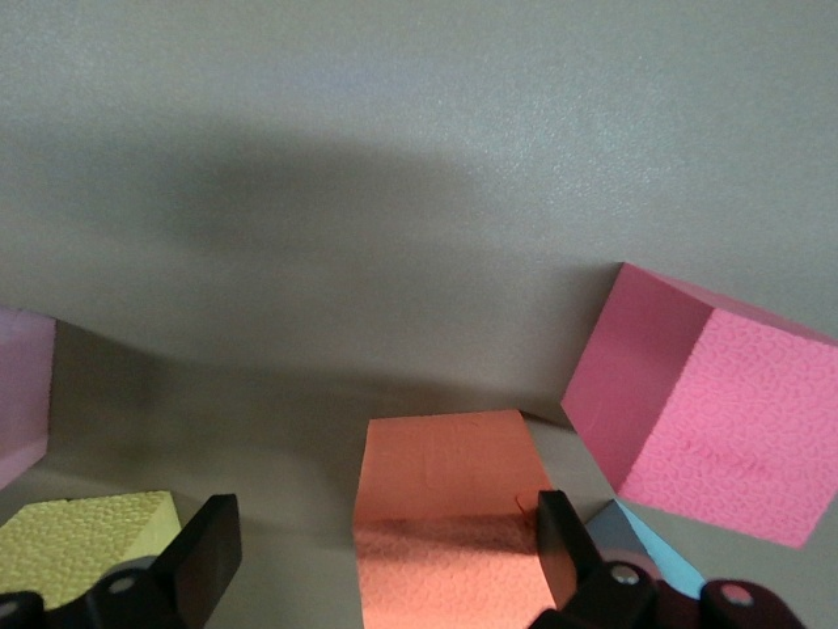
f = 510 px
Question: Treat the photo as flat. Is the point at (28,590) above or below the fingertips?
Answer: below

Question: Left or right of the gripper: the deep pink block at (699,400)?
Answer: right

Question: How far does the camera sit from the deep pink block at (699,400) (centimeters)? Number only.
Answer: 13.2

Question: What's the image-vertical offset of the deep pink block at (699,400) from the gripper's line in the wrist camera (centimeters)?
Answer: up 4.1

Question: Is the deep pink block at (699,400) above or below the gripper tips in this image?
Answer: above

